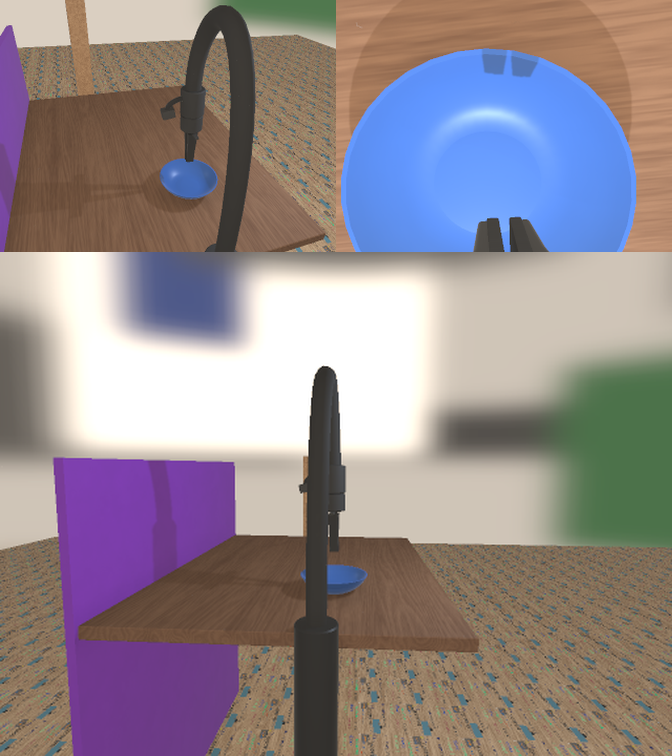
Input: Work out how far the bowl @ <481, 166> is from the camera's viewpoint. Round it.
Output: about 26 cm
Input: For this image, determine the depth of the spot at pixel <570, 133>. Round it.
Output: about 25 cm
Input: how far away is the spot at pixel <565, 56> from the camera in this shot
Round it.
Output: about 26 cm
Input: So how far away from us is the spot at pixel <651, 172> in this picture? Round it.
Output: about 27 cm
Input: is the camera less than 12 cm away from the spot at pixel <474, 89>
Output: no
Input: Please estimate how far the bowl @ <481, 166> lies from the spot at pixel <651, 172>. Round it.
Output: about 12 cm
